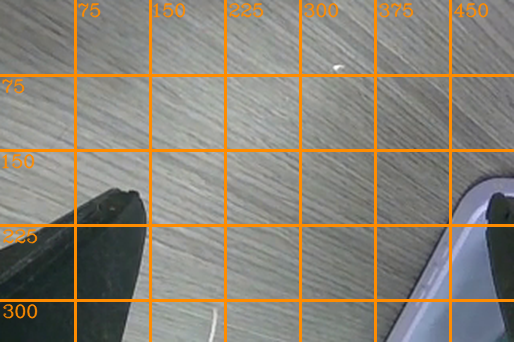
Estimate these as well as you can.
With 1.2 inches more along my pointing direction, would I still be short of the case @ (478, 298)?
yes

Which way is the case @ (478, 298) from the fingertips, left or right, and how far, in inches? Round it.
3 inches right

